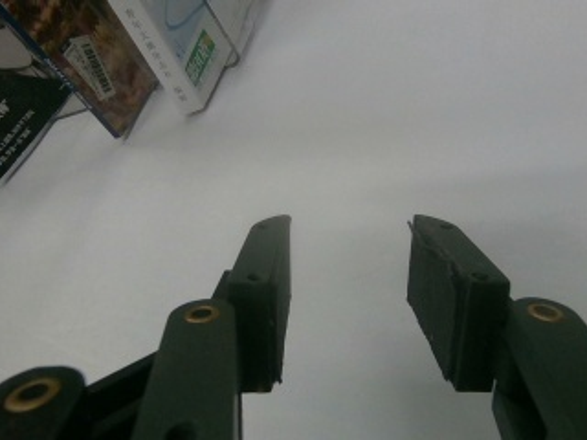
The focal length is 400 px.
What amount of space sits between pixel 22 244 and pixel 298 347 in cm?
22.7

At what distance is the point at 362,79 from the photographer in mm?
222

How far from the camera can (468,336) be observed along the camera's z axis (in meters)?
0.071

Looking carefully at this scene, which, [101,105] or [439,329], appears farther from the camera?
[101,105]

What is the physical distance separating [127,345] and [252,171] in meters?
0.105

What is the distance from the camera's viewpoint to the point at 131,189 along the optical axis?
26.0 centimetres

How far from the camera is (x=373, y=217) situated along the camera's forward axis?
0.168 metres

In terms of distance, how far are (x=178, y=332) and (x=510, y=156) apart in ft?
0.472

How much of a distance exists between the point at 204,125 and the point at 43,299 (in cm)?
14.1

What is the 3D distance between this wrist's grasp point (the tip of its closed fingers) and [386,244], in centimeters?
5.2

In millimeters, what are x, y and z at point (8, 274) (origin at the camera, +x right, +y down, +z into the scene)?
(-183, 35, 265)

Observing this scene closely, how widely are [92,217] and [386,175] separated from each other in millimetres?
189

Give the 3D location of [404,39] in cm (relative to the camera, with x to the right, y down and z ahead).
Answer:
(6.4, -10.4, 22.6)

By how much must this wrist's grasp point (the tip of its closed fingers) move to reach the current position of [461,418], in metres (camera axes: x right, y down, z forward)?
(0.034, 0.051, 0.001)

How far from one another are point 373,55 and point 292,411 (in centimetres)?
19.3

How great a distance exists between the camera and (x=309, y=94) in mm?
236

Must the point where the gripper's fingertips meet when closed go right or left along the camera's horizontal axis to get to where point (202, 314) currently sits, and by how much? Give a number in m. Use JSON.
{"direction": "left", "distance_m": 0.031}

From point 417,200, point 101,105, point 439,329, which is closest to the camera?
point 439,329

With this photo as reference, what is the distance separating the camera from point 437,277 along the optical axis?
0.081 meters

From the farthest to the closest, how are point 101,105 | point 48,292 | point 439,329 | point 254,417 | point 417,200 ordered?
point 101,105 → point 48,292 → point 417,200 → point 254,417 → point 439,329

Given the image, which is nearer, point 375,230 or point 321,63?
point 375,230

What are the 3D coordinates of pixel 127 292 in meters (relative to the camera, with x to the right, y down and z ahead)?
(-0.084, 0.037, 0.207)

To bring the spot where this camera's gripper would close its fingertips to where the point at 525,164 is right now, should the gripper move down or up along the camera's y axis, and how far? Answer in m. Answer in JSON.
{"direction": "up", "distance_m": 0.029}

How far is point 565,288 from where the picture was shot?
0.118 meters

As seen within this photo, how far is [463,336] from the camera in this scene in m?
0.072

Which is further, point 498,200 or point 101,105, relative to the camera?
point 101,105

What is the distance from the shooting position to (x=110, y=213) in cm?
25.4
